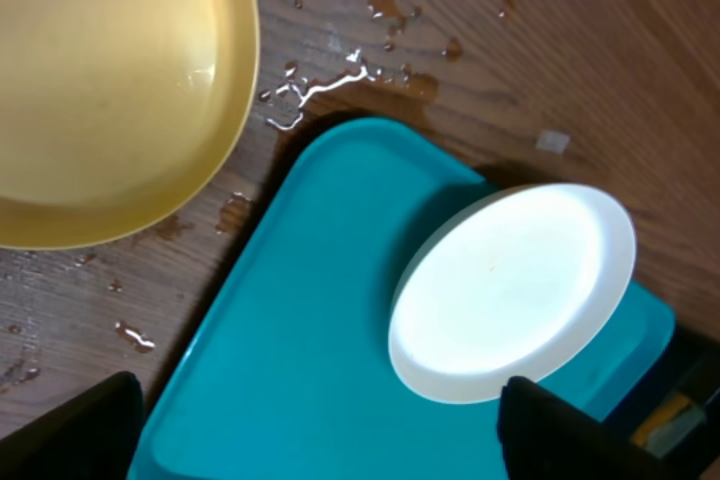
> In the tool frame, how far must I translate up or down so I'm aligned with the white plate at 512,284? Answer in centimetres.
down by 10.0
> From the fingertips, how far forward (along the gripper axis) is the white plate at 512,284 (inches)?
8.1
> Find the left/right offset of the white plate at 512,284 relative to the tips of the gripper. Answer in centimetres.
right by 14.3
